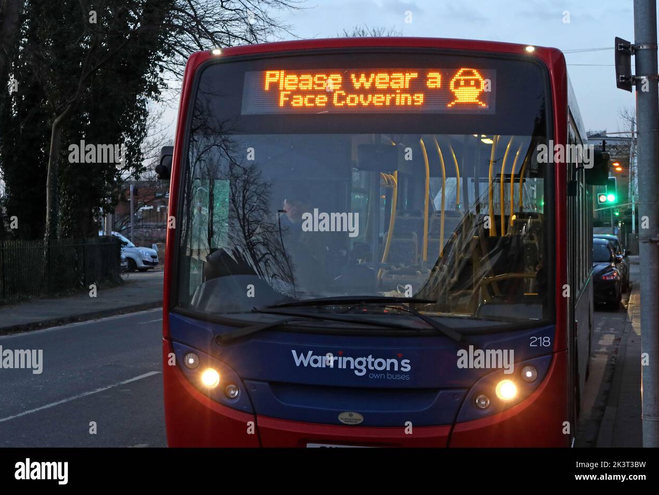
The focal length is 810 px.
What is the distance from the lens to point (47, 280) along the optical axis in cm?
2238

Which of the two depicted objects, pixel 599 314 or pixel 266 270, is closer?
pixel 266 270

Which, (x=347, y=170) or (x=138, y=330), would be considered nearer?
(x=347, y=170)

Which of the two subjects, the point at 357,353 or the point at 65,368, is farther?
the point at 65,368

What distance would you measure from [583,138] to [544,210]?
14.9ft

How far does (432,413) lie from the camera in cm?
418

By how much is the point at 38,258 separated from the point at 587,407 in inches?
679

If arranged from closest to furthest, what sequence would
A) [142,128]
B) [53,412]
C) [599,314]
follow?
[53,412], [599,314], [142,128]

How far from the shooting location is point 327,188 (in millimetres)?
4602

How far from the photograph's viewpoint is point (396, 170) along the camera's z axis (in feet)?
15.1

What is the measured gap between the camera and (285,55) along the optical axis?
4.81 metres

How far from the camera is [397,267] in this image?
449cm

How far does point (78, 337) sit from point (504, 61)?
37.6 feet

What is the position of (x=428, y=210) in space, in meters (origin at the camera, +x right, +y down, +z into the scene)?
(0.55, -0.21, 4.53)

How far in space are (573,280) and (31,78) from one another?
20.2 m

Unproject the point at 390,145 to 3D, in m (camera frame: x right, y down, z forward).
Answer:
(0.35, -0.58, 4.62)

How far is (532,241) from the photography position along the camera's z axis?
4565 millimetres

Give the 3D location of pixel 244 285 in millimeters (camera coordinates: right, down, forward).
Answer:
(-480, 213, 4614)

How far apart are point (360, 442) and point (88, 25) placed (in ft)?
63.4

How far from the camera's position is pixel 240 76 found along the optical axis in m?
4.83

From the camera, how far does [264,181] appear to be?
468 cm

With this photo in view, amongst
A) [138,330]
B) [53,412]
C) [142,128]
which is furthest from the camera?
[142,128]

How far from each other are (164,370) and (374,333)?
1.30 m
